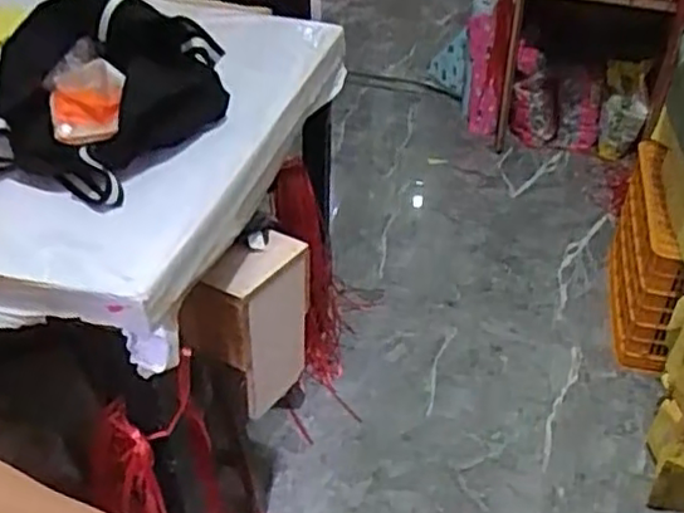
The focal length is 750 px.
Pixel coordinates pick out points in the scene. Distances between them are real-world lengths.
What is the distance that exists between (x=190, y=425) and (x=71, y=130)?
1.596 ft

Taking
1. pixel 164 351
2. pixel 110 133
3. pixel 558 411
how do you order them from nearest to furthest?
pixel 164 351
pixel 110 133
pixel 558 411

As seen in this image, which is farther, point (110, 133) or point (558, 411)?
point (558, 411)

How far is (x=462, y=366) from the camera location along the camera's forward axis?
1970 millimetres

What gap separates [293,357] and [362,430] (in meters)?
0.33

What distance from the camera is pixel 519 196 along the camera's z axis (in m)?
2.66

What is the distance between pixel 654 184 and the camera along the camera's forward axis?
2.00 meters

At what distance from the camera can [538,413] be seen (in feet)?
6.00

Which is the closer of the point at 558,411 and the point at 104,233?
the point at 104,233

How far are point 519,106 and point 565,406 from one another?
4.537 ft

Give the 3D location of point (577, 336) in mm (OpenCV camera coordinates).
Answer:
(669, 226, 2046)

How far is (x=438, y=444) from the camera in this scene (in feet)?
5.72

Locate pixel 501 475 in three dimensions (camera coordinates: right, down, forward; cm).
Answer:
(37.2, 51.4, 168.2)

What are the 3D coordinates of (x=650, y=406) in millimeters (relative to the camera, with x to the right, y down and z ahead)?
(772, 374, 1765)

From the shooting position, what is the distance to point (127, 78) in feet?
3.99

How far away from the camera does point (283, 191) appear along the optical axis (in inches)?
70.04

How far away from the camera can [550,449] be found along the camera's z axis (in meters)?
1.75

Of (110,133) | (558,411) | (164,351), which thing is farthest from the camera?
(558,411)

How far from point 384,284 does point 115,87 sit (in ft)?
3.86

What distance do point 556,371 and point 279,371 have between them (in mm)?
788

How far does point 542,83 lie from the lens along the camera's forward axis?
2.67m

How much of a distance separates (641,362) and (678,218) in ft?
1.32
